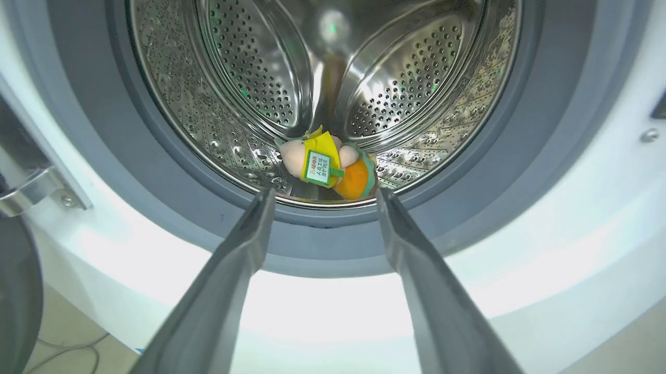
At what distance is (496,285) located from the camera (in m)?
0.230

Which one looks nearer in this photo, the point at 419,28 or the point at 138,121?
the point at 138,121

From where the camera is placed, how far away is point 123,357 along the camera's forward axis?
0.485 metres

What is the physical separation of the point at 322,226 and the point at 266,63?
35.6cm

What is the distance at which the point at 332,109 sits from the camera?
520 millimetres

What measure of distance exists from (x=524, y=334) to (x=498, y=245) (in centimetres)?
13.0

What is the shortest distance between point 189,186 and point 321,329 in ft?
0.680

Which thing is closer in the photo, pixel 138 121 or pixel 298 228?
pixel 138 121

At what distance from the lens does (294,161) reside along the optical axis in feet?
1.305

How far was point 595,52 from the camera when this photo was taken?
4.73 inches

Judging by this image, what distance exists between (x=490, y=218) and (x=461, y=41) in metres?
0.368

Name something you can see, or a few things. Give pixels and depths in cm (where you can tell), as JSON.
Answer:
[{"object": "dark door", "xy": [15, 311]}, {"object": "plush toy", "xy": [333, 166], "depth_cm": 39.9}, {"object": "washing machine", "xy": [572, 218], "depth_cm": 18.7}]

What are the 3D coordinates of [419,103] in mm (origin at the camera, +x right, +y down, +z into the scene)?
(177, -156, 502)

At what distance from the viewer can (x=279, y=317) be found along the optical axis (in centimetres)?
28.2

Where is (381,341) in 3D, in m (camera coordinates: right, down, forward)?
(0.058, 0.181, 0.285)

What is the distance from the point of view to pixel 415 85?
19.10 inches

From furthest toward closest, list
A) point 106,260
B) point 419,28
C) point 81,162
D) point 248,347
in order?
point 419,28 → point 248,347 → point 106,260 → point 81,162

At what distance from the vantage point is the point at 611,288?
205 millimetres
